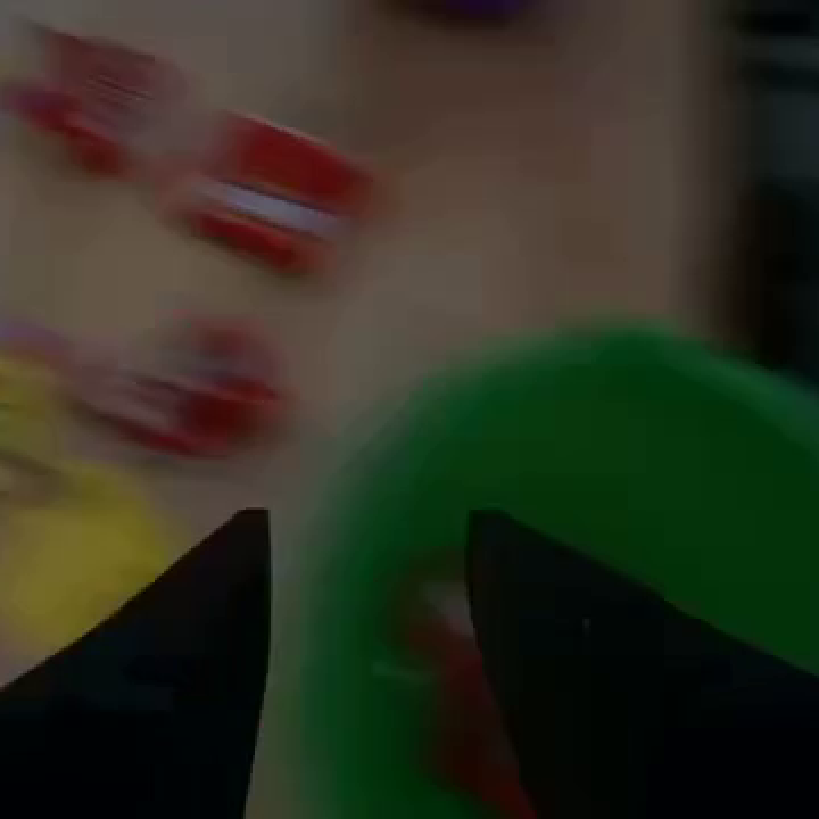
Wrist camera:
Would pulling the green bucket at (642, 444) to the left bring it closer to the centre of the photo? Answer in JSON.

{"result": "yes"}

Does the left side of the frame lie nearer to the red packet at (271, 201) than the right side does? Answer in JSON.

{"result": "yes"}

